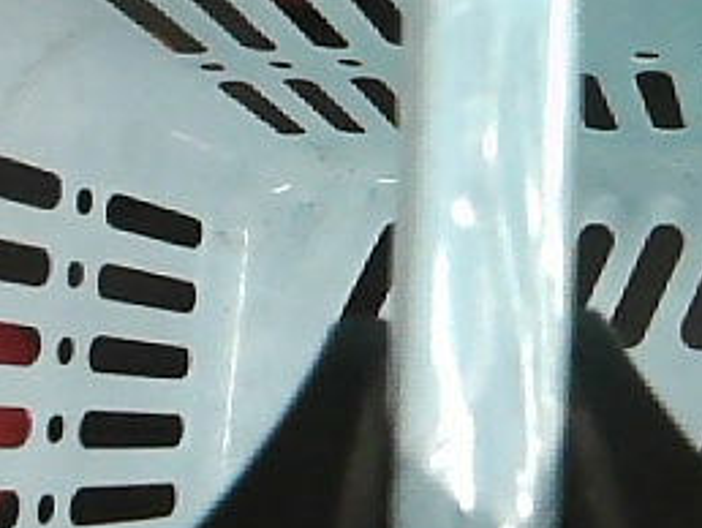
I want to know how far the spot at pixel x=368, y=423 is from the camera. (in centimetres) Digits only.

9.7

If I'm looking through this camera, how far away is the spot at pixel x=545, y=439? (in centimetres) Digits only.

9.8

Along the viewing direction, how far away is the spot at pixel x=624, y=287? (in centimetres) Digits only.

33.0

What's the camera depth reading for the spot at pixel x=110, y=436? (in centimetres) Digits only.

32.6

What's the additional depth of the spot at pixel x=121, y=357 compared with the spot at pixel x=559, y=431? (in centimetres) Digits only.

22.8

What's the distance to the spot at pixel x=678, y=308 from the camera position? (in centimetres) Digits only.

32.5

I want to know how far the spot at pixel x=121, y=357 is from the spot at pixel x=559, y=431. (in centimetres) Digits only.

23.8

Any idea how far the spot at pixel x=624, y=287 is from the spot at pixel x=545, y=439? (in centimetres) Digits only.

23.9

